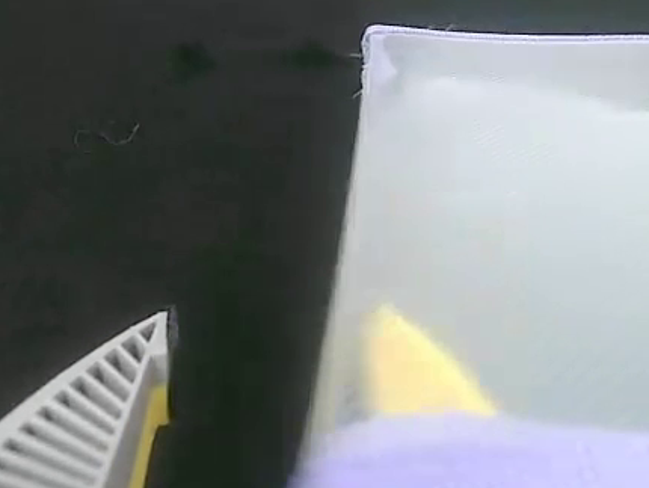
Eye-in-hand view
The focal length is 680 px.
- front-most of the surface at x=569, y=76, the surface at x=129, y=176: the surface at x=129, y=176
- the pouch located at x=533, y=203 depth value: 219 millimetres
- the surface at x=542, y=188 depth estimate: 222 millimetres
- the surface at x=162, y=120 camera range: 218 millimetres
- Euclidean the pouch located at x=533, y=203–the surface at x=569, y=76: 59 millimetres
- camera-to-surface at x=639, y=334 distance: 205 millimetres
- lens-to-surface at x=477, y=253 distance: 209 millimetres
